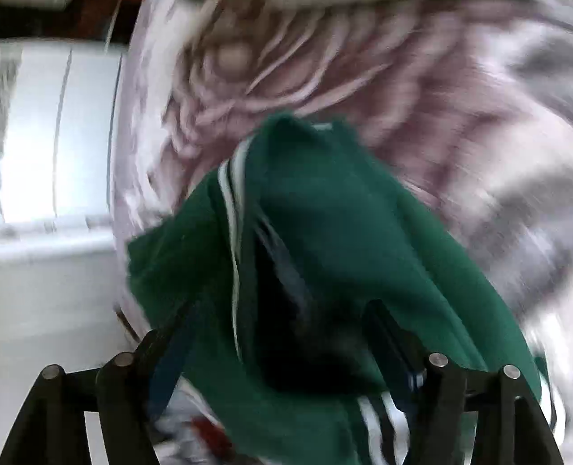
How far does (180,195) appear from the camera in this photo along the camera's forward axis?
1.579 ft

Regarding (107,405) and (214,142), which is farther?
(214,142)

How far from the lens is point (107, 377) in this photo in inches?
2.33

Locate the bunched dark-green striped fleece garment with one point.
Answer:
(327, 240)

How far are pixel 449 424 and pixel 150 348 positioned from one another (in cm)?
8.7

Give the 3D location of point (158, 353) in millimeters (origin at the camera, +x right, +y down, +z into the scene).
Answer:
(-39, 37, 73)

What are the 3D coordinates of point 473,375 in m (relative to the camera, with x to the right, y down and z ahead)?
(0.060, 0.045, 0.064)

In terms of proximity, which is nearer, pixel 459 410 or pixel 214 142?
pixel 459 410

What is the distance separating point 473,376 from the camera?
0.211 feet

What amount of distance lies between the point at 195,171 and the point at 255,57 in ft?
0.69

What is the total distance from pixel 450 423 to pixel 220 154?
1.298 feet

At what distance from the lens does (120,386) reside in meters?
0.06

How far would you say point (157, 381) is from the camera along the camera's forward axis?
6.6 centimetres

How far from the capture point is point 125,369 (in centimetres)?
6.4

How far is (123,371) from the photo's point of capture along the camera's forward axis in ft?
0.21

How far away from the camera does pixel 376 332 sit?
0.308ft

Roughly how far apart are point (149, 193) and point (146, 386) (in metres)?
0.64
